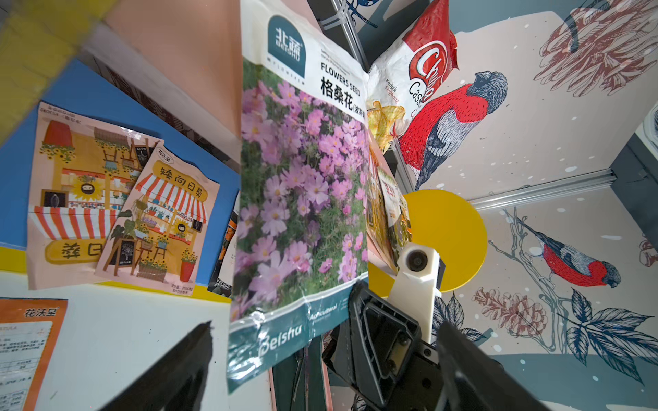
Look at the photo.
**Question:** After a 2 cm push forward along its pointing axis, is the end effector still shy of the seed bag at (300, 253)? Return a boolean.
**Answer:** True

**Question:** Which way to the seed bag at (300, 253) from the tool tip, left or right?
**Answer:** Should be left.

